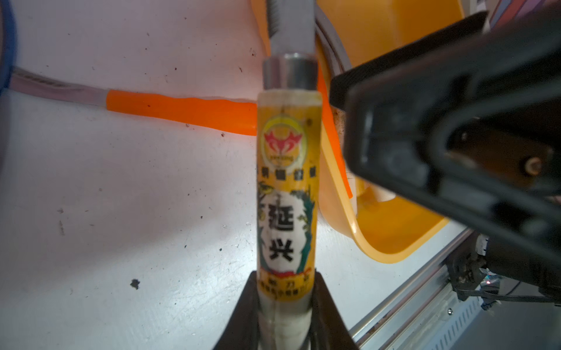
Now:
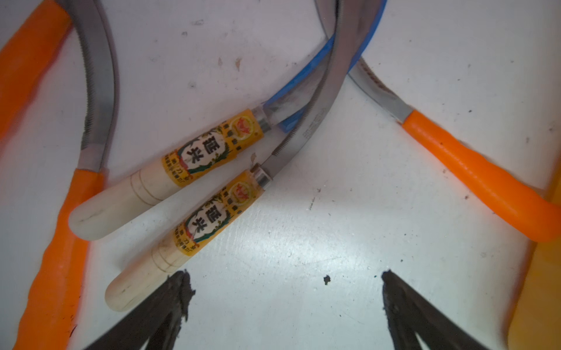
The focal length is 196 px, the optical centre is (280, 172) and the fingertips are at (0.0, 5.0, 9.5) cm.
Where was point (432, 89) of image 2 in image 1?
[124, 65]
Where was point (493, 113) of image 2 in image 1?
[197, 61]
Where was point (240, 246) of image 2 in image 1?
out of view
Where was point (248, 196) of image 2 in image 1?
out of view
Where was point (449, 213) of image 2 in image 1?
[217, 155]
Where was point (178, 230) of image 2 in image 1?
out of view
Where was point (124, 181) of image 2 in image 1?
out of view
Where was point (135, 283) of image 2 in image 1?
out of view
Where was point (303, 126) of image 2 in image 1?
out of view
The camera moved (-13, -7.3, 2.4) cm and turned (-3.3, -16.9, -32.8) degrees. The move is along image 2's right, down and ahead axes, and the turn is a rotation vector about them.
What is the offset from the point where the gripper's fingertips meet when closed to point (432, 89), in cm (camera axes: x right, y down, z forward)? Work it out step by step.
Same point in image 1: (124, 65)
Lens distortion: small
With the camera's turn undone = (124, 65) rotated by (3.3, 16.9, 32.8) degrees = (269, 17)
Parallax in x = 269 − 432 = -163 px
Pixels from centre = 269 − 280 = -11 px
Depth = (focal length × move right − pixels from centre × move ahead) / parallax = (196 × (-13) − (-11) × 2.4) / (-163) = (-2548 − (-26.4)) / (-163) = -2521.6 / (-163) = 15.5 cm
Right of the camera ≈ 12.1 cm
Down from the camera ≈ -6.1 cm
From the fingertips = (right, down, depth) − fingertips = (12.1, -6.1, 15.5) − (0.0, 5.0, 9.5) = (12.1, -11.1, 6.0) cm
Between the fingers? no
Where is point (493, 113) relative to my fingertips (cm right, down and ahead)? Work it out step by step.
Same point in image 1: (197, 61)
Lens distortion: small
With the camera's turn undone = (197, 61) rotated by (3.3, 16.9, 32.8) degrees = (329, 38)
Parallax in x = 329 − 493 = -164 px
Pixels from centre = 329 − 280 = 49 px
Depth = (focal length × move right − pixels from centre × move ahead) / parallax = (196 × (-13) − 49 × 2.4) / (-164) = (-2548 − 117.6) / (-164) = -2665.6 / (-164) = 16.3 cm
Right of the camera ≈ 17.7 cm
Down from the camera ≈ -4.6 cm
From the fingertips = (right, down, depth) − fingertips = (17.7, -4.6, 16.3) − (0.0, 5.0, 9.5) = (17.7, -9.6, 6.8) cm
Between the fingers? no
